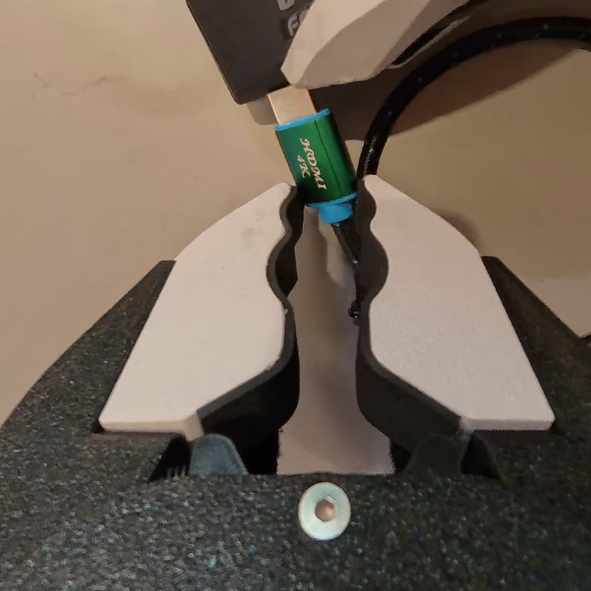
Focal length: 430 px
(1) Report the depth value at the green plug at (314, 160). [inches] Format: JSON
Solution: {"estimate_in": 4.6}
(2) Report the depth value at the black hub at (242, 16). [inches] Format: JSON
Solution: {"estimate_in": 4.1}
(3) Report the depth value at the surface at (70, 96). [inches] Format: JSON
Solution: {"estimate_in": 6.0}
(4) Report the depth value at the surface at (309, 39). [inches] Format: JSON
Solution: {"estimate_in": 3.2}
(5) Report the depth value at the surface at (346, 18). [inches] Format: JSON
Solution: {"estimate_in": 2.8}
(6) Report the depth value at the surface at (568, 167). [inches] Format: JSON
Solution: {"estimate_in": 5.2}
